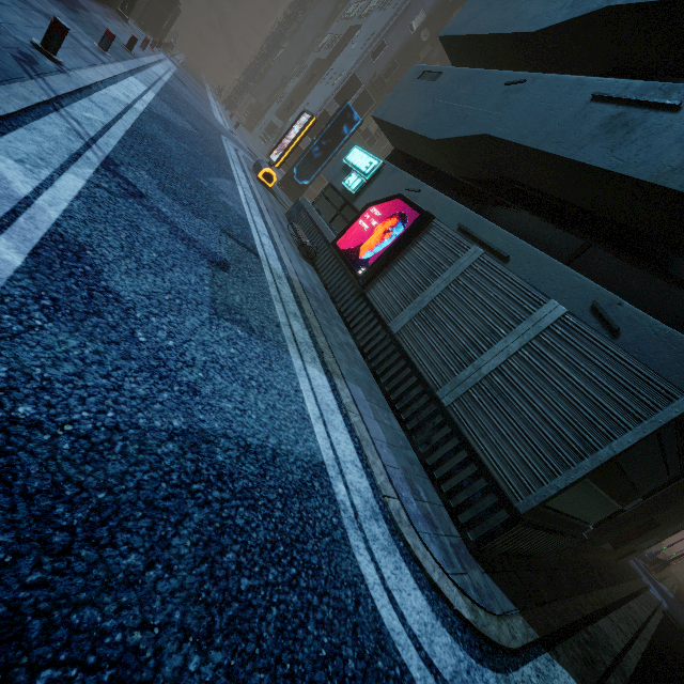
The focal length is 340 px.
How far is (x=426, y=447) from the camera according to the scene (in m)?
5.26

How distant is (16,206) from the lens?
281 centimetres

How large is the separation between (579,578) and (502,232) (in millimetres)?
7401

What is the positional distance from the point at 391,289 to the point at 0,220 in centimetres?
596

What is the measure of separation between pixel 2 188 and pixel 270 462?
3.18m

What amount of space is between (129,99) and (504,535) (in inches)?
453

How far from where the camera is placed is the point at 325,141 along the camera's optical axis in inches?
709

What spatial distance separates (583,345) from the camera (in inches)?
175

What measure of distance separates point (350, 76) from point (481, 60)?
55.6ft

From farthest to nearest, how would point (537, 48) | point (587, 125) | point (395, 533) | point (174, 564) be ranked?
point (537, 48), point (587, 125), point (395, 533), point (174, 564)

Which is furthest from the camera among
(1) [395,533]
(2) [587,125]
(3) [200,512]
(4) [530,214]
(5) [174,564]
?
(4) [530,214]

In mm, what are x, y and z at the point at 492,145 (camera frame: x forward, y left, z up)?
(7668, -3367, 4397)

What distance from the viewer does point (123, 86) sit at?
8758mm

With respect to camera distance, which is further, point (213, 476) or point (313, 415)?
point (313, 415)

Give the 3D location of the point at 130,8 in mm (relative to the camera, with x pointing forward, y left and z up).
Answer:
(20953, 12932, 20462)

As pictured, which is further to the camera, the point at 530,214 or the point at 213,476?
the point at 530,214

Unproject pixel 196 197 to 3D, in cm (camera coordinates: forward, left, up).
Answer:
(657, 280, 278)

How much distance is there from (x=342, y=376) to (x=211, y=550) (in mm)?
3627

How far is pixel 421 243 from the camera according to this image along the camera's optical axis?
7.28m

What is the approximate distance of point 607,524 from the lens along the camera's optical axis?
6.71m

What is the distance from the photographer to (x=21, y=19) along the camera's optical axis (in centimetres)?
640

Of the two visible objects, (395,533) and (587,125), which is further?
(587,125)

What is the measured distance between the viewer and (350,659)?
214 centimetres
